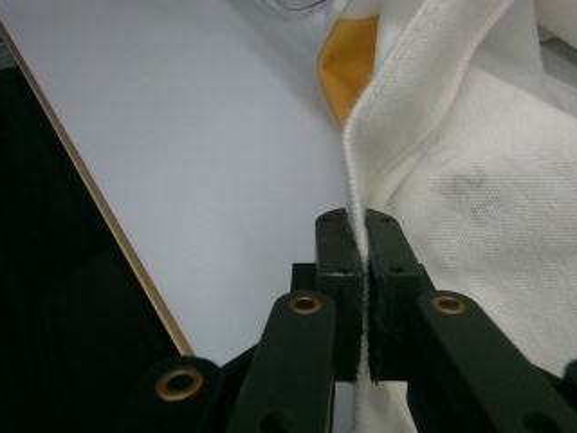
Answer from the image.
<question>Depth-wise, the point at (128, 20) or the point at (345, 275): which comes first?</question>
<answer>The point at (345, 275)</answer>
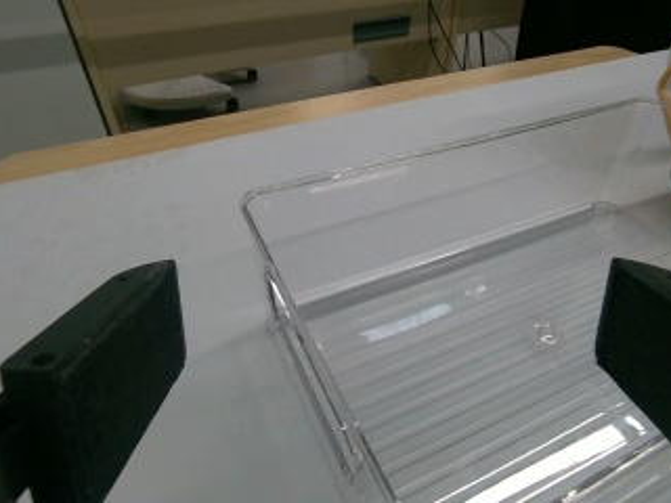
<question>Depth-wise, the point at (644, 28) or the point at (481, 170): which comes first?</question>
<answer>The point at (481, 170)</answer>
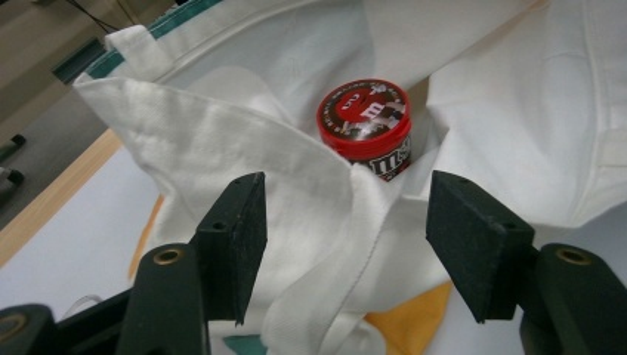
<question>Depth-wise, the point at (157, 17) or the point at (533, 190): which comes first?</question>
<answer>The point at (533, 190)</answer>
